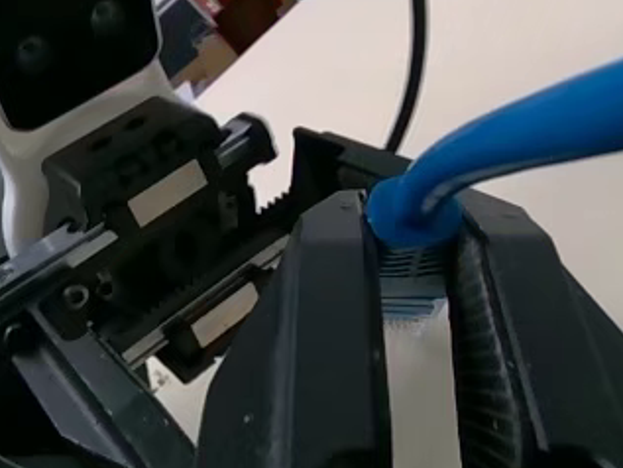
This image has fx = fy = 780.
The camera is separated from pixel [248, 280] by 7 inches.
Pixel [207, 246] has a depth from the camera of 7 inches.
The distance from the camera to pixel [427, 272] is 4 inches.
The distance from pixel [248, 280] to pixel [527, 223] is 4 inches.
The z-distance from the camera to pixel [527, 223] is 3 inches.
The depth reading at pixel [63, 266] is 7 inches.
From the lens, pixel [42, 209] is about 7 inches away.
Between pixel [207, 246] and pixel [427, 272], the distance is 4 inches.
